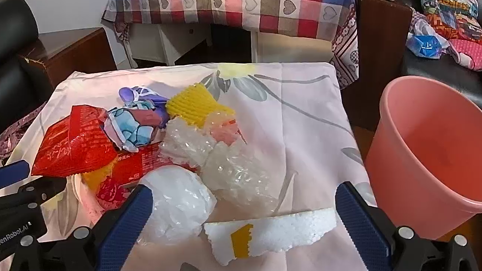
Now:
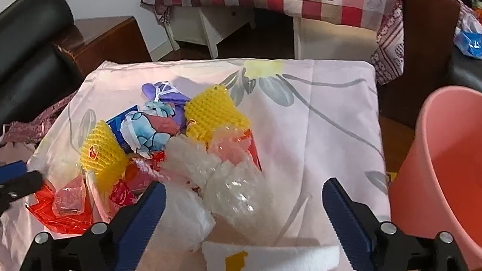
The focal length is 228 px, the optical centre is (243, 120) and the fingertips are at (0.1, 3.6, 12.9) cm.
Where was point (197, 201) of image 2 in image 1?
[197, 180]
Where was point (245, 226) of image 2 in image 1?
[248, 198]
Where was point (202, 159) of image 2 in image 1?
[200, 138]
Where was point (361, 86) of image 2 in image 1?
[325, 81]
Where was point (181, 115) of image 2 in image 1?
[162, 113]
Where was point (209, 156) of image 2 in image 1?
[206, 137]
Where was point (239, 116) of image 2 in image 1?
[223, 108]
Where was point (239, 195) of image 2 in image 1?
[239, 168]
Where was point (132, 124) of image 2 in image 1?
[116, 120]
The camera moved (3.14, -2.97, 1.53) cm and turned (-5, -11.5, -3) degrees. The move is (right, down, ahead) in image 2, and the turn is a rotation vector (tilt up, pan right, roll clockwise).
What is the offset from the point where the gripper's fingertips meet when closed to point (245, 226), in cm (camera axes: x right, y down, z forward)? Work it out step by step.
Same point in image 1: (248, 198)
Lens distortion: too large to triangulate
Estimated depth ≈ 14.4 cm
Right of the camera ≈ 0.1 cm
Down from the camera ≈ 7.3 cm
From the fingertips = (right, down, depth) − fingertips = (0.1, 7.3, 14.4) − (0.1, 3.6, 12.9) = (0.0, 3.7, 1.5) cm
Between the fingers? no
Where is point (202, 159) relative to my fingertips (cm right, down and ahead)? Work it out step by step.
Same point in image 1: (200, 138)
Lens distortion: small
Corrected for the turn = (200, 138) rotated by (5, 11.5, 3) degrees = (246, 117)
Shift in x = 246 − 202 = 44 px
Pixels from centre = 246 − 243 = 3 px
Depth = (focal length × move right − pixels from centre × move ahead) ÷ shift = (228 × 3.14 − 3 × 1.53) ÷ 44 = (715.92 − 4.59) ÷ 44 = 711.33 ÷ 44 = 16.2 cm
Right of the camera ≈ -3.0 cm
Down from the camera ≈ 2.9 cm
From the fingertips = (right, down, depth) − fingertips = (-3.0, 2.9, 16.2) − (0.1, 3.6, 12.9) = (-3.1, -0.7, 3.3) cm
Between the fingers? no
